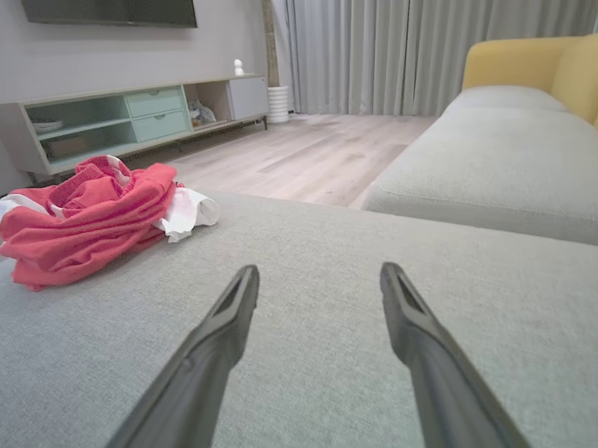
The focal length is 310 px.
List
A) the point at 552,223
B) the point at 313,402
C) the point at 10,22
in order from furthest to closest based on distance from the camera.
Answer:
the point at 10,22, the point at 552,223, the point at 313,402

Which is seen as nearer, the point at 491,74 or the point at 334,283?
the point at 334,283

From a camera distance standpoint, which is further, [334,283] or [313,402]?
[334,283]

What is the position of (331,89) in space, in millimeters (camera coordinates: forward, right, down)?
(3869, 396, -1647)

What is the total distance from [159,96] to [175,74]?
60.4 centimetres

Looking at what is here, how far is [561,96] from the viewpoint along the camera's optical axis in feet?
5.62

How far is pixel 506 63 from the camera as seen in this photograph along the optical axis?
2.30 meters

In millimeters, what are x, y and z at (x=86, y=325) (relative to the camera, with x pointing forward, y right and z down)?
(262, -182, 88)

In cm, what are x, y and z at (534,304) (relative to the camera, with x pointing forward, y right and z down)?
(22.3, 18.5, 6.3)

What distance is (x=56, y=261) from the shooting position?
1.008 ft

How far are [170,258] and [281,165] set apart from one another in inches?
69.02

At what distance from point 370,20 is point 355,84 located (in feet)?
2.09

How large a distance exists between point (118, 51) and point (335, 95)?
7.845 feet

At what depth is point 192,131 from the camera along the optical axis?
7.951ft

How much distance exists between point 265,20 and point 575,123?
3085 mm

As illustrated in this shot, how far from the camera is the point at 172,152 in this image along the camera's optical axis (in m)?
2.55

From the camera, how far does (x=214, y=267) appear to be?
1.036 feet

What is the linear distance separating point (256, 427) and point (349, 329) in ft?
0.30

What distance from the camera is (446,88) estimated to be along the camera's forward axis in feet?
10.66

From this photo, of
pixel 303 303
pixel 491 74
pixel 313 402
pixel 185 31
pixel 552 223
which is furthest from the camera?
pixel 185 31

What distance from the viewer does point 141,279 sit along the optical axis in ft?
1.02

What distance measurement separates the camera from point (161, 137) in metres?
2.23
